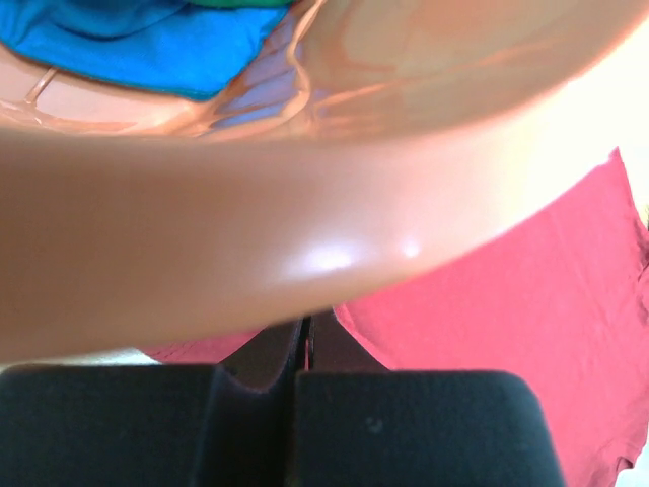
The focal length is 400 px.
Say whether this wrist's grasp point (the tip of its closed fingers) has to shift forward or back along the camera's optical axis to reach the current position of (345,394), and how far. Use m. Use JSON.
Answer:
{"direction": "back", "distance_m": 0.117}

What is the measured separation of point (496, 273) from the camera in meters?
0.315

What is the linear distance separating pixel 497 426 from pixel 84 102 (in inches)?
6.59

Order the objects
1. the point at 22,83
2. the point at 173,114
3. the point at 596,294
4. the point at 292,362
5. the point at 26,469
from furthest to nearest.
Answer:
the point at 596,294 → the point at 173,114 → the point at 22,83 → the point at 292,362 → the point at 26,469

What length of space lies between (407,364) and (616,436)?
42.1 cm

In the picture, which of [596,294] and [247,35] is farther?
[596,294]

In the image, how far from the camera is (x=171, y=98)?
0.158 meters

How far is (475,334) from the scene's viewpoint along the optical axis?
31.3 cm

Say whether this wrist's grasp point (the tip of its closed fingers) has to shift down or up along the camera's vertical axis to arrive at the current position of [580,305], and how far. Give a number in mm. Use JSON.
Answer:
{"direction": "down", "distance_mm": 40}

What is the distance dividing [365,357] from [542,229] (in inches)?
12.39

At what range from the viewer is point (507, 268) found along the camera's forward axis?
0.322 meters

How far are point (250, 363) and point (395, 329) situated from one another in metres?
0.197

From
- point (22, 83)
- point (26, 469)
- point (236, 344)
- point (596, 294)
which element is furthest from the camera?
point (596, 294)

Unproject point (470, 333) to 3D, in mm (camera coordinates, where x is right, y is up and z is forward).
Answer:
(112, -66, 309)

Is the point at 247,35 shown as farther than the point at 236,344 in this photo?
No

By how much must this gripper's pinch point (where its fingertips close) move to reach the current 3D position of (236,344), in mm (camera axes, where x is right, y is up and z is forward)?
(-40, -30, 54)

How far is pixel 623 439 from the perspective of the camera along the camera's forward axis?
0.519 m

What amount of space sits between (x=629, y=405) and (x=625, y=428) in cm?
3.4

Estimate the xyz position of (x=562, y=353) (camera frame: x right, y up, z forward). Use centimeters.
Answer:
(23.6, -10.5, 39.4)

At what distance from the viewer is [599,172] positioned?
378mm

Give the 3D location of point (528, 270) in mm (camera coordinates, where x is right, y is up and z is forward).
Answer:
(173, -19, 338)

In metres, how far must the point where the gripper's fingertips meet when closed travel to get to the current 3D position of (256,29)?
0.112

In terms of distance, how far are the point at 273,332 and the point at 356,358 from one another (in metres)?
0.027

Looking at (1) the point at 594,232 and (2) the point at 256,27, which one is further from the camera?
(1) the point at 594,232

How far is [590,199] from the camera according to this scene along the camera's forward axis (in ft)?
1.236

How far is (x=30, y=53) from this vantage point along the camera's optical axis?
12.9 centimetres

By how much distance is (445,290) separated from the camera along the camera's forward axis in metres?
0.286
